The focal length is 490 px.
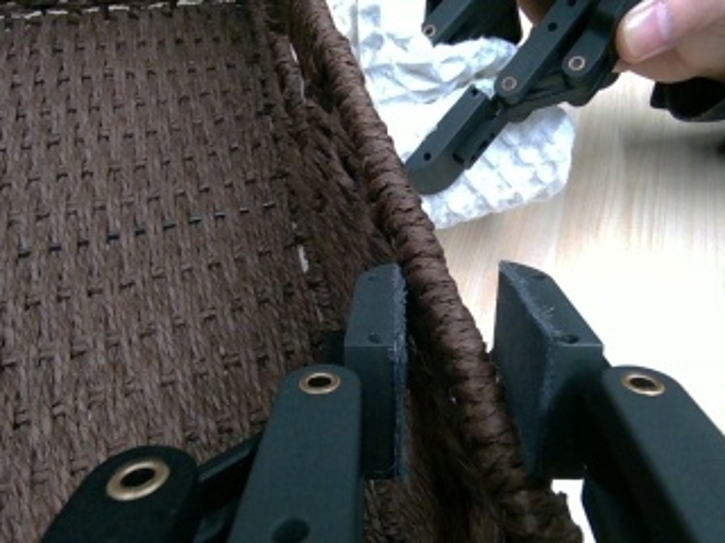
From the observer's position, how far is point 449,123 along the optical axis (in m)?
0.17

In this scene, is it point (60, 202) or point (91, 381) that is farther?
point (60, 202)

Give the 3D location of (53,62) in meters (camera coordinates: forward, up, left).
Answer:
(0.287, 0.116, 0.169)

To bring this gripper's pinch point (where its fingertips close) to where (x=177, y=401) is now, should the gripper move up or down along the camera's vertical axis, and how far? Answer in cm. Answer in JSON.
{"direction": "down", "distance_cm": 4.3}

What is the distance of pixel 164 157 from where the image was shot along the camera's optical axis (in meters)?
0.26

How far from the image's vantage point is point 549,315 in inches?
3.05

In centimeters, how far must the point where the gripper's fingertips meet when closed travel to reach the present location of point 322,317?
11.2

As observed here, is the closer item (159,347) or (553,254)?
(159,347)

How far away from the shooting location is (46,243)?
0.23m

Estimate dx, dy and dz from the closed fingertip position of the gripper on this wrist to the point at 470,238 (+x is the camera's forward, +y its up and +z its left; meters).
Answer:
(0.146, 0.025, -0.037)

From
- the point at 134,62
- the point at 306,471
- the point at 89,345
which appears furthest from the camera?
the point at 134,62

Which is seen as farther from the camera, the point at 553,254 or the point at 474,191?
the point at 553,254

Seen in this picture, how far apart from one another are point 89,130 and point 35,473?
0.17 m

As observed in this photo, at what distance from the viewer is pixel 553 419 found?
7.2 centimetres

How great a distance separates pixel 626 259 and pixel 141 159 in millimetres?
258

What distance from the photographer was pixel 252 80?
0.29 m

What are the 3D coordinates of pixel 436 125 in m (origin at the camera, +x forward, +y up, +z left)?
(0.174, 0.052, -0.027)

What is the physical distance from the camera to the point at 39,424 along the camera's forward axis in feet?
0.63

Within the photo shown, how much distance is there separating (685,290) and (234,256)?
23.0cm

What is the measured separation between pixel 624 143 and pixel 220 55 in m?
0.26

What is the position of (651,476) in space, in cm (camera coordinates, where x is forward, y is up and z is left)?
(5.1, -2.2, -3.2)

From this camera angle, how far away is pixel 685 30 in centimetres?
15.2

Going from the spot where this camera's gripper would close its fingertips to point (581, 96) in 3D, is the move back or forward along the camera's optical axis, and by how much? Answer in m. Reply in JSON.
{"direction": "forward", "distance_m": 0.053}

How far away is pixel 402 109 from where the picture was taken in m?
0.19

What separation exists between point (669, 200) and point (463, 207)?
172 mm

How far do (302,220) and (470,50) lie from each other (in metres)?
0.10

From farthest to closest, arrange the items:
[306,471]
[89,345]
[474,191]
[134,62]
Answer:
[134,62], [89,345], [474,191], [306,471]
